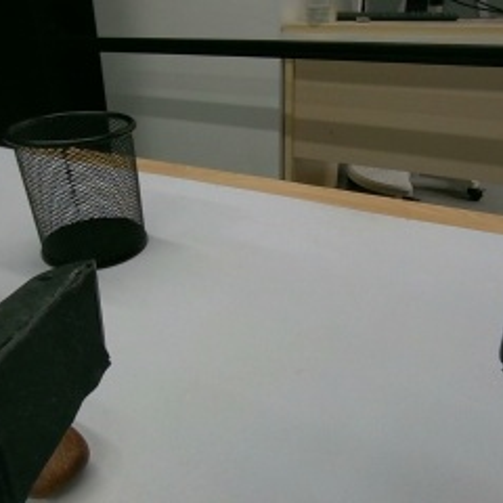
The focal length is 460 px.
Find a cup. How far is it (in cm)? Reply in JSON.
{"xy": [74, 151], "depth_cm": 29.6}
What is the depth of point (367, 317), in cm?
28.4
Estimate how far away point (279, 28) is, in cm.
139.5
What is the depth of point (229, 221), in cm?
41.2
